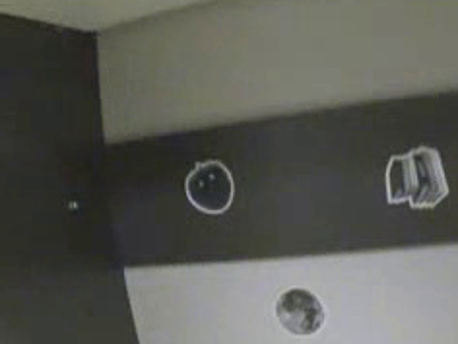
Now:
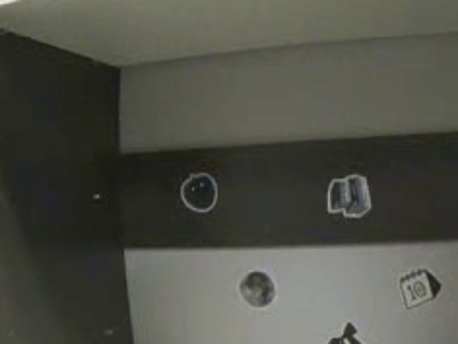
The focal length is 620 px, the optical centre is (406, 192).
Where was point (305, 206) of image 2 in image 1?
[356, 197]
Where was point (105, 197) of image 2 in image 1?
[87, 204]
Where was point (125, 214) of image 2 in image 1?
[118, 223]
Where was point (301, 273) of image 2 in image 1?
[357, 287]
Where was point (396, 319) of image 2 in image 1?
out of view
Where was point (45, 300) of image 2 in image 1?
out of view
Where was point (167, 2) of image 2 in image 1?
out of view
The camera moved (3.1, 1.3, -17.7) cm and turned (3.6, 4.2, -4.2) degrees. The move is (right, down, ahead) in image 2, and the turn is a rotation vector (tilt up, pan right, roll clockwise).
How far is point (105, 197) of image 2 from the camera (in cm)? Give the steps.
Match in image 1: (87, 204)
Lens distortion: too large to triangulate
Depth by eye ≈ 61.7 cm
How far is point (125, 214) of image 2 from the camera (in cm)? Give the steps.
Match in image 1: (118, 223)
Lens distortion: too large to triangulate
Depth by eye ≈ 65.3 cm
